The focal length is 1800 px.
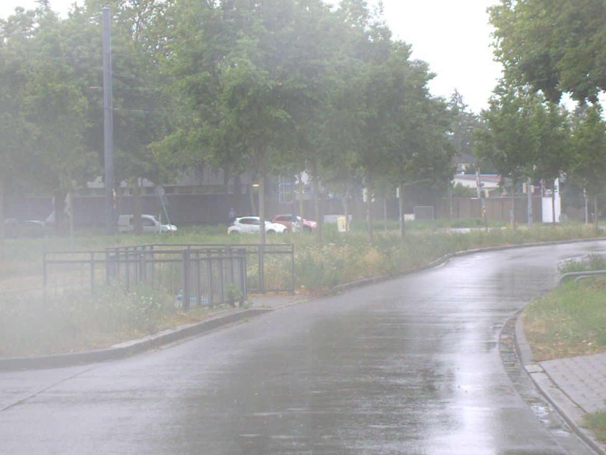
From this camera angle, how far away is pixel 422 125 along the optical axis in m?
49.7

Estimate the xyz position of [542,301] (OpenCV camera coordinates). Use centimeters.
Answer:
(361, 111, 2725)

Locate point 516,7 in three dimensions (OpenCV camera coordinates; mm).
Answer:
(7346, -7490, 62087)

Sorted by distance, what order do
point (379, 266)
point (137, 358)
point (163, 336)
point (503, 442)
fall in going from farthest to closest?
point (379, 266), point (163, 336), point (137, 358), point (503, 442)

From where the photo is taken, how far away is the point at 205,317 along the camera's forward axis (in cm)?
2414

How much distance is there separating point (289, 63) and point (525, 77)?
26691mm

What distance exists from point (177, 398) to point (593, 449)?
4.19 m

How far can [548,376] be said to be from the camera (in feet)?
55.7

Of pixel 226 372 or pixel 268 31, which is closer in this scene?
pixel 226 372

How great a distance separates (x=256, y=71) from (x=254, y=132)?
2022 mm

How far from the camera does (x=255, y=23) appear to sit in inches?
1463

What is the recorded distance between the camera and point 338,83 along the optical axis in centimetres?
3655

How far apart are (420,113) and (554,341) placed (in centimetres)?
2938

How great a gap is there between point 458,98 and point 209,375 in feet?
130

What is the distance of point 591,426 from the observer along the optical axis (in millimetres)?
12686

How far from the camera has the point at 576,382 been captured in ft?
52.6

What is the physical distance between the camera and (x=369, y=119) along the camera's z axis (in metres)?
44.0

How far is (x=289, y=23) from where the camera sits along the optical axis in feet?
120

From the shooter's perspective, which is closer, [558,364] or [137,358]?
[558,364]

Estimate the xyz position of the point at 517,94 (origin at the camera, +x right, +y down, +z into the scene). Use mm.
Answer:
(8934, -5481, 75218)

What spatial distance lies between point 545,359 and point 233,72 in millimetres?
19829

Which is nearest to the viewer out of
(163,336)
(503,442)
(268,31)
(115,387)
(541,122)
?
(503,442)

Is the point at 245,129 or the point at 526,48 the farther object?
the point at 526,48
